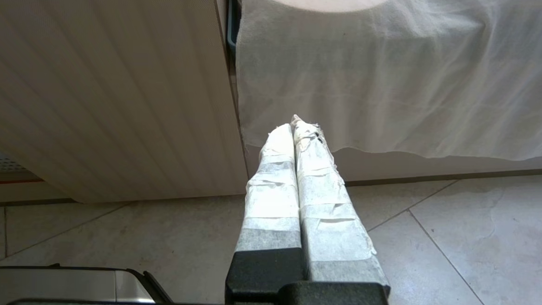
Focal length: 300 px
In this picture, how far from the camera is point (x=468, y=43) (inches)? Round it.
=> Roughly 15 in from the viewpoint.
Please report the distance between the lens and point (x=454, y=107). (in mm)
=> Point (x=454, y=107) sits about 462 mm away.
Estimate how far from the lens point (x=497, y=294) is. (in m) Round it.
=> Close to 0.61 m.
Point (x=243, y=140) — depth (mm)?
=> That's 521 mm.
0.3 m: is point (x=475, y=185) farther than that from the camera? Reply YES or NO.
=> YES
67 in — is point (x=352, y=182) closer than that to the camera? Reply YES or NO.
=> YES
